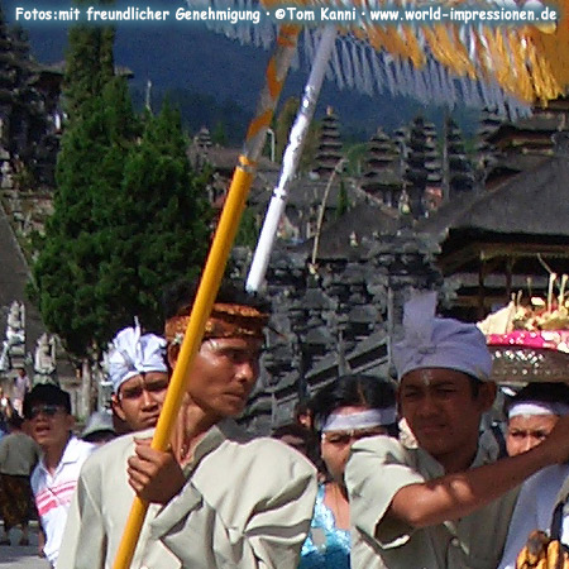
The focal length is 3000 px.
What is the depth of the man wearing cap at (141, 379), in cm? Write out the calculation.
Edges: (135, 324), (143, 430)
Real size ≈ 33.0 cm
Apparent size = sqrt((143 - 135)^2 + (430 - 324)^2) = 106 px
Distance = focal length * real size / apparent size = 3000 * 33.0 / 106 = 934.0 cm
